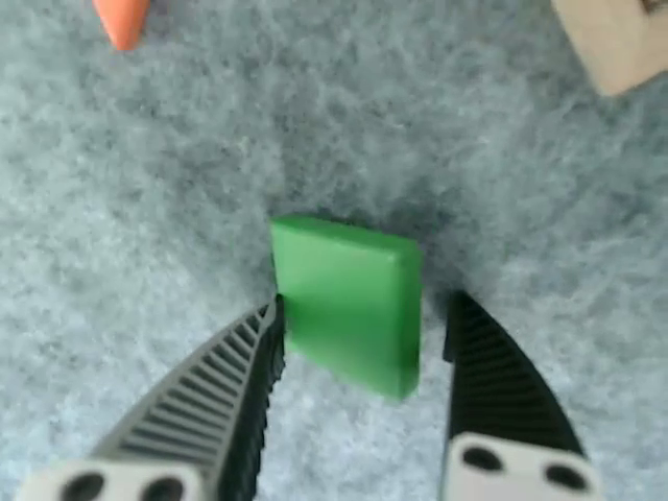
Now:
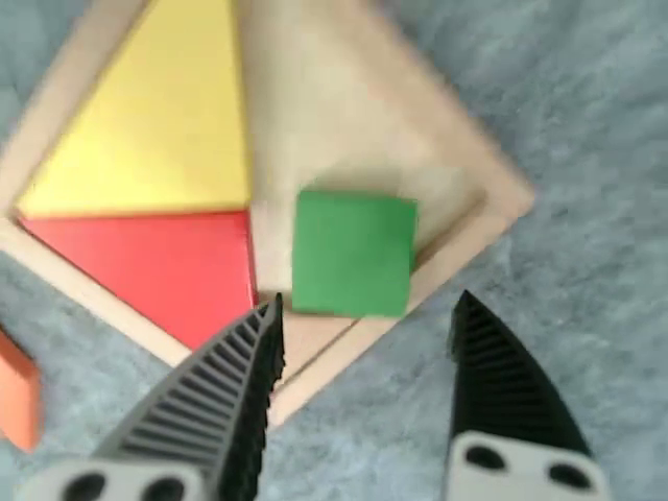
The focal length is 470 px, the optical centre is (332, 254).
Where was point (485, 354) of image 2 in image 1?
on the gripper
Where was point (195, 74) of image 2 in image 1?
out of view
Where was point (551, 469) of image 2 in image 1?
on the gripper
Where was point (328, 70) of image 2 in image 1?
out of view
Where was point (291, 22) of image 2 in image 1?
out of view
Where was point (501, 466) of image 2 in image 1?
on the gripper
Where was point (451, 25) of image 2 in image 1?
out of view
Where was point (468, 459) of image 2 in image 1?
on the gripper
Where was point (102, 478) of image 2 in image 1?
on the gripper
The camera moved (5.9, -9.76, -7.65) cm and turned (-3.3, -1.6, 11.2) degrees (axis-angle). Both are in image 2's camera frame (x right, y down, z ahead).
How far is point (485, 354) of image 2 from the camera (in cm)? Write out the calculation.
In image 1: it moves with the camera, so can't triangulate
Estimated depth ~ 10.1 cm
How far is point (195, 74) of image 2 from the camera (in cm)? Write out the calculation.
In image 1: out of view, so can't triangulate
Estimated depth ~ 11.9 cm
